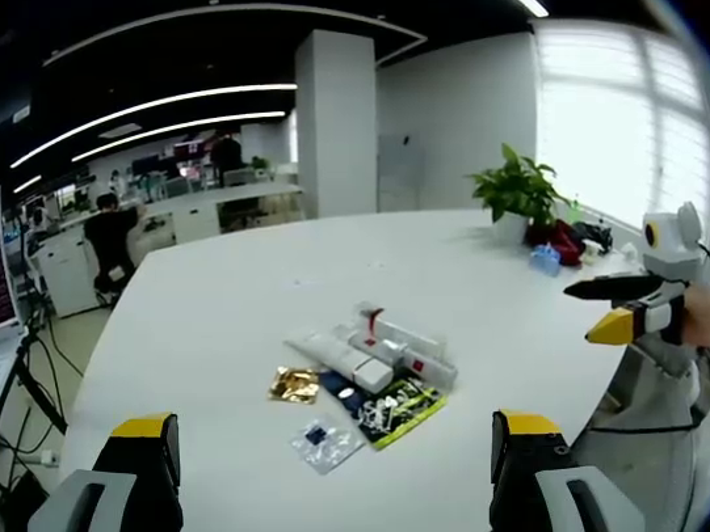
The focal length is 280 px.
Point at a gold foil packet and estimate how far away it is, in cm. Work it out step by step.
Pixel: (294, 385)
Edge pixels: (272, 383), (318, 387)
Size in pixels = sqrt((318 - 272)**2 + (387 - 383)**2) = 46 px
Physical size ~ 6.3 cm
Depth = focal length * physical size / size in pixels = 280 * 6.3 / 46 = 38.3 cm
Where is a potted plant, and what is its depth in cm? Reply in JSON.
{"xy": [516, 189], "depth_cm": 79.3}
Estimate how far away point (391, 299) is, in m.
0.560
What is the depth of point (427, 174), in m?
2.807
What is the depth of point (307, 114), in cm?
246.1
